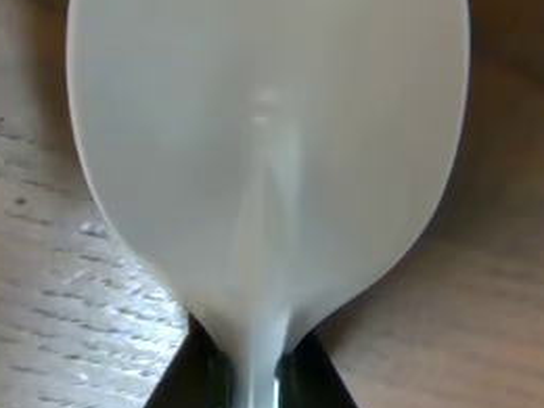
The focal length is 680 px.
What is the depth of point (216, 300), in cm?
8.3
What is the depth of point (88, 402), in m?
0.100
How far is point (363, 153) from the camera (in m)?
0.075
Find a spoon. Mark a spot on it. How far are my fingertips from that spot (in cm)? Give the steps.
Where the fingertips would meet: pixel (236, 367), depth: about 9.5 cm
Spoon: pixel (268, 59), depth: about 7.1 cm
Ahead = object depth - fingertip depth = 7.1 - 9.5 = -2.4 cm
Right of the fingertips: about 0.4 cm
Down from the fingertips: about -4.1 cm
Total distance = sqrt(ahead^2 + right^2 + down^2) = sqrt((-2.4)^2 + 0.4^2 + (-4.1)^2) = 4.8 cm
